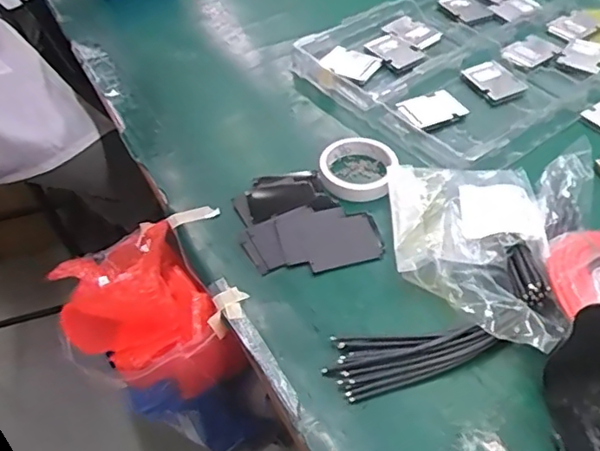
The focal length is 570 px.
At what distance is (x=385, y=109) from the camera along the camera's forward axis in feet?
2.457

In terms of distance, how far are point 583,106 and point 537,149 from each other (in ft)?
0.339

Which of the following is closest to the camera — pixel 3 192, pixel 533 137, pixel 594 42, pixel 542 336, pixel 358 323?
pixel 542 336

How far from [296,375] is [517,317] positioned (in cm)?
20.6

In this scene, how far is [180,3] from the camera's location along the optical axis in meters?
0.998

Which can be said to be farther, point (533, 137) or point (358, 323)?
point (533, 137)

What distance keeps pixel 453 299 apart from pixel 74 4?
0.867 metres

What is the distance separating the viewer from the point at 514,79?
2.600 feet

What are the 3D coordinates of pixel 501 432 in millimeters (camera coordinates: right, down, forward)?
(167, 172, 469)

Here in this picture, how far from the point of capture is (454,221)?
57.4 centimetres

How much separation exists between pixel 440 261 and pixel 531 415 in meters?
0.158

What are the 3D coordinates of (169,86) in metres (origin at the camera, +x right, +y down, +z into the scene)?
(-0.191, -0.203, 0.826)

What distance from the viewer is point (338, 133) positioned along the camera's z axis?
74.4 cm

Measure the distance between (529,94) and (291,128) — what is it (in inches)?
13.22

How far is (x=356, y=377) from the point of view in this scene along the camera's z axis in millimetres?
502

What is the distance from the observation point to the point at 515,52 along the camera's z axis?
33.19 inches

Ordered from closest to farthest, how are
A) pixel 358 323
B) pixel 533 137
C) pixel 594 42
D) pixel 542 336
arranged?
1. pixel 542 336
2. pixel 358 323
3. pixel 533 137
4. pixel 594 42

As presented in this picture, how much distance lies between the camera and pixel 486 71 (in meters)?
0.807

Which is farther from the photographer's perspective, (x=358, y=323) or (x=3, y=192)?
(x=3, y=192)

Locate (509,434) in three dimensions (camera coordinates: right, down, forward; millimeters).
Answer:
(173, 173, 468)

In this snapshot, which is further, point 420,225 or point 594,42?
point 594,42

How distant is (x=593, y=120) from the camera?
0.740 meters

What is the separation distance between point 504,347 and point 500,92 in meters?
0.403
